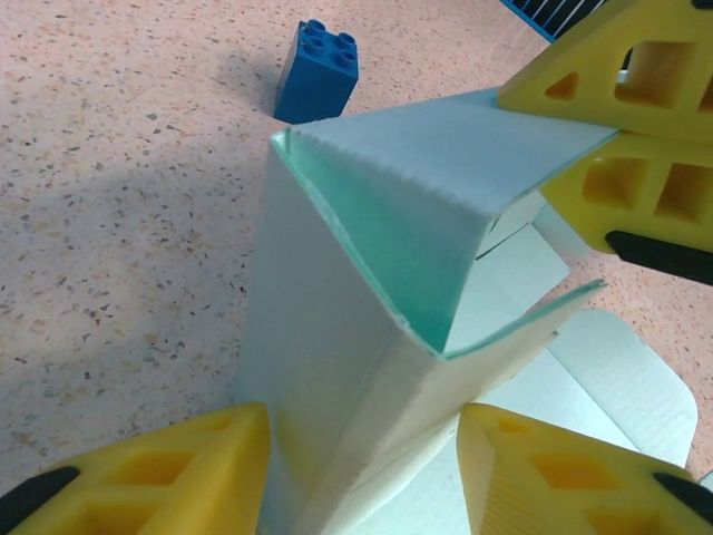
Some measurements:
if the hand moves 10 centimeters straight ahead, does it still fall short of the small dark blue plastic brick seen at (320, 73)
yes

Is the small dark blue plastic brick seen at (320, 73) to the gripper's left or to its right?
left

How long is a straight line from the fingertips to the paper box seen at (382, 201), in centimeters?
5.4 centimeters

